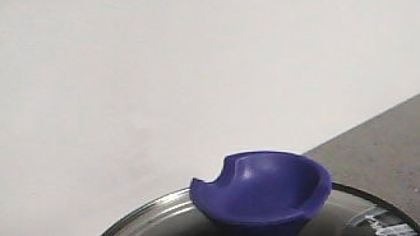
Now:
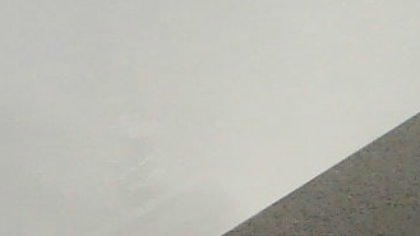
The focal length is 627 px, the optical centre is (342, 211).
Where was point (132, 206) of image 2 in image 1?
[134, 177]
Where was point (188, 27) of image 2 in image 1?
[180, 53]
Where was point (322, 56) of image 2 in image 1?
[275, 78]
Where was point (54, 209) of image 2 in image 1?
[82, 174]
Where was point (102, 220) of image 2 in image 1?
[113, 185]
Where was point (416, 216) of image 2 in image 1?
hidden
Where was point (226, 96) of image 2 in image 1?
[204, 103]
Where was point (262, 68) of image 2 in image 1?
[231, 84]
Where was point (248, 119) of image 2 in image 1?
[219, 120]
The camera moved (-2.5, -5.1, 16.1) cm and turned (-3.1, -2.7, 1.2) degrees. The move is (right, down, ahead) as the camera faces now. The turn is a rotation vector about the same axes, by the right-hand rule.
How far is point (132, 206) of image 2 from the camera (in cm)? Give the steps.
In image 1: (134, 177)
Lens distortion: small
With the camera's turn undone = (134, 177) rotated by (3.1, 2.7, -1.2) degrees = (165, 148)
Disparity in y = 148 - 206 = -58 px
Pixels from centre = 148 - 211 = -63 px
Depth = (focal length · move down - pixels from centre · move ahead) / disparity = (627 · (-5.1) - (-63) · 16.1) / (-58) = (-3197.7 - (-1014.3)) / (-58) = -2183.4 / (-58) = 37.6 cm
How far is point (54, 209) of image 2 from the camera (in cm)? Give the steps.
In image 1: (82, 174)
Lens distortion: small
With the camera's turn undone = (82, 174) rotated by (3.1, 2.7, -1.2) degrees = (114, 146)
Disparity in y = 146 - 209 = -63 px
Pixels from centre = 146 - 211 = -65 px
Depth = (focal length · move down - pixels from centre · move ahead) / disparity = (627 · (-5.1) - (-65) · 16.1) / (-63) = (-3197.7 - (-1046.5)) / (-63) = -2151.2 / (-63) = 34.1 cm
